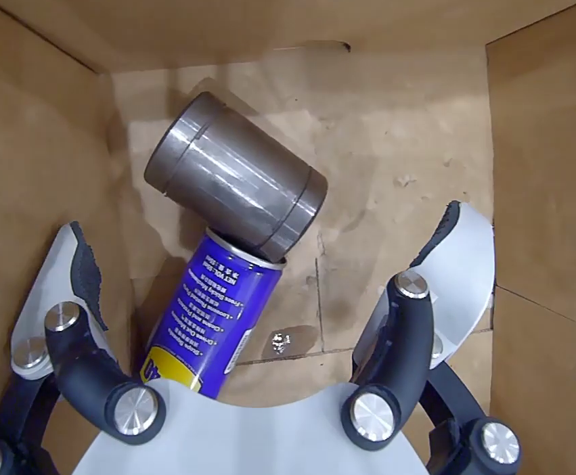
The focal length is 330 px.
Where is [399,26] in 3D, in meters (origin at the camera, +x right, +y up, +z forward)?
(0.047, 0.090, 0.133)

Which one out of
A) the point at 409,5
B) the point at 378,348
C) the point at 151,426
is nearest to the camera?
the point at 151,426

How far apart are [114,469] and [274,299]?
5.73 inches

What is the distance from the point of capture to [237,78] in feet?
0.551

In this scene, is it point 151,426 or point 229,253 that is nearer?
point 151,426

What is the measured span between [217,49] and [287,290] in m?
0.136

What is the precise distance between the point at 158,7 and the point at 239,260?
100 mm

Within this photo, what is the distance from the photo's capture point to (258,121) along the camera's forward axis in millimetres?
175

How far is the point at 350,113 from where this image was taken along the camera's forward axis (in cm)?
18.0

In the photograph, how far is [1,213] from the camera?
0.283 feet

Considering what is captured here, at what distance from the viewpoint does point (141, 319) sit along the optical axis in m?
0.189

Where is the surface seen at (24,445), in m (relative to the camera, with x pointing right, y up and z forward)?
(-0.055, -0.044, 0.067)

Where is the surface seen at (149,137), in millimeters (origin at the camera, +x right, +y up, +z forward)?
(-78, 52, 167)

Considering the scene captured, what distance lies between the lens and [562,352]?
167 millimetres

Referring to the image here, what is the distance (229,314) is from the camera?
0.148 metres

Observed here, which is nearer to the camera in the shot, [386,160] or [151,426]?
[151,426]

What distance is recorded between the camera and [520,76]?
16.1 centimetres

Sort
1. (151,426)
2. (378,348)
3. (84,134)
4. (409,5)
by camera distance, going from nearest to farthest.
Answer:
1. (151,426)
2. (378,348)
3. (409,5)
4. (84,134)

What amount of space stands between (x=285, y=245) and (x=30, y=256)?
0.089 m

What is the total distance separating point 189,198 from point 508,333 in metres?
0.199

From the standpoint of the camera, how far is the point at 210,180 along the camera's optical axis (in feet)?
0.415

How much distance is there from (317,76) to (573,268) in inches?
6.19

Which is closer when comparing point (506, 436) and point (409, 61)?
point (506, 436)
